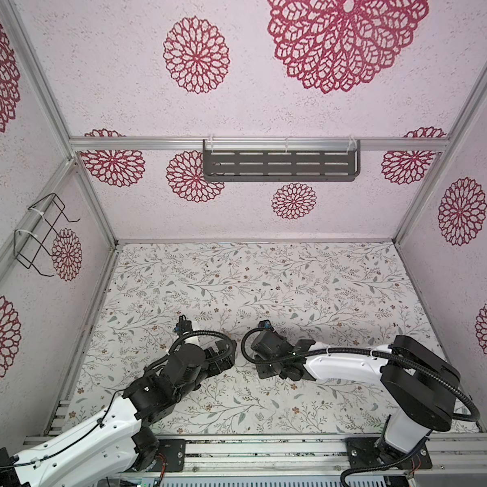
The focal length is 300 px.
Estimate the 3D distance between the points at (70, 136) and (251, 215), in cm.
65.3
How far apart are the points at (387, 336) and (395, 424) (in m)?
0.421
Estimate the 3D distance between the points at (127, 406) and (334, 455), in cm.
54.4
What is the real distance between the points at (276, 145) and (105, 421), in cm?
84.8
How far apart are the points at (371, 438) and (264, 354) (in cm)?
36.9
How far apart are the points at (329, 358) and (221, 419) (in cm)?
39.5
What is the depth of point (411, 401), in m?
0.459
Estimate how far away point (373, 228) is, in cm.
124.9
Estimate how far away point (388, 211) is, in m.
1.177
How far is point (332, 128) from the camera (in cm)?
93.1
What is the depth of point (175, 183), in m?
1.076
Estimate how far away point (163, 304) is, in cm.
104.3
